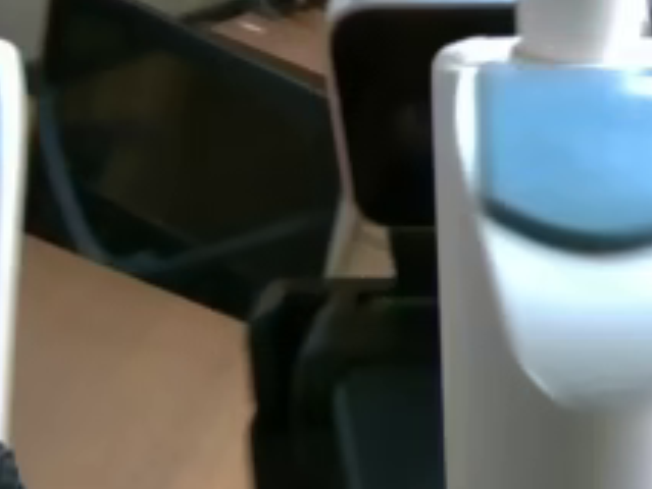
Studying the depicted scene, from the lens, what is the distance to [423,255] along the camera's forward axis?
0.582 feet

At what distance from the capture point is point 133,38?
1712 mm

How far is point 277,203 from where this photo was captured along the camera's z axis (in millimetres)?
1647

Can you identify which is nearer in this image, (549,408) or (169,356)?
(549,408)

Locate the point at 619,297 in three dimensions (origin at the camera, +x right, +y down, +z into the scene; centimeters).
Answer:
(2.4, 0.4, 7.9)

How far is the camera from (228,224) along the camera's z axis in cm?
169.9

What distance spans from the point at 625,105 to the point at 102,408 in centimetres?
74.3

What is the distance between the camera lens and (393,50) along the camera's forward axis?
139 mm

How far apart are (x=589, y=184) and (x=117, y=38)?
1.720 meters

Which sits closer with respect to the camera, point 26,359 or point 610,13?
point 610,13

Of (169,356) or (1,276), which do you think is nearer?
(1,276)

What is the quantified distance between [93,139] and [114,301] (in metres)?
0.912

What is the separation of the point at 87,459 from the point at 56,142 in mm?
1181

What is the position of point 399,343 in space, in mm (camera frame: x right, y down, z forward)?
(13, 17, 170)

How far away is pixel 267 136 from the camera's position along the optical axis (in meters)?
1.627

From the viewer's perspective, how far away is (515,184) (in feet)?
0.273

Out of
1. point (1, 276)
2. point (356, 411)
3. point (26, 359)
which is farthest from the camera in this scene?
point (26, 359)

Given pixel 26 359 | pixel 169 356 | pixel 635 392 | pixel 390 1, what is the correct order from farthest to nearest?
pixel 169 356
pixel 26 359
pixel 390 1
pixel 635 392

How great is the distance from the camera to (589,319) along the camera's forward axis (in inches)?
3.12

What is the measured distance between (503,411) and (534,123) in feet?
0.081

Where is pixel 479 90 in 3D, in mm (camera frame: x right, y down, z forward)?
(14, -14, 87)

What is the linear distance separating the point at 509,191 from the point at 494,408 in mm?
19

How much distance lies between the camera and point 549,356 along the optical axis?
80mm
